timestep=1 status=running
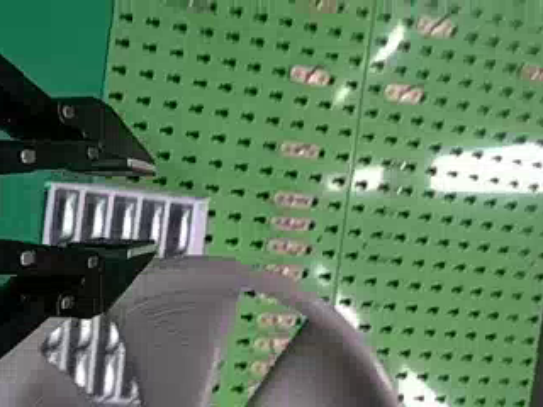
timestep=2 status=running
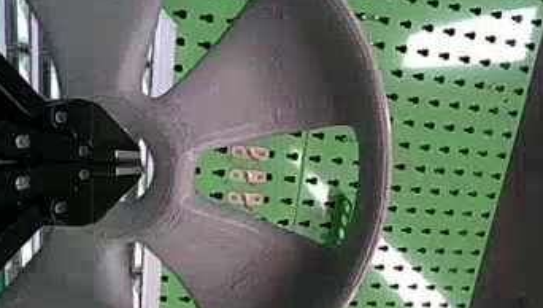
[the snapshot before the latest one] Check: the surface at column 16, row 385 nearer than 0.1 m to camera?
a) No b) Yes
a)
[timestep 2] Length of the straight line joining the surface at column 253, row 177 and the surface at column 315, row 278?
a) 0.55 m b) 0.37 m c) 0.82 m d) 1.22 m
a)
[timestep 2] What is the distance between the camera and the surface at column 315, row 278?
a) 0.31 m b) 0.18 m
b)
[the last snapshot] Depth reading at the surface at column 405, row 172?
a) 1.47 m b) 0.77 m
b)
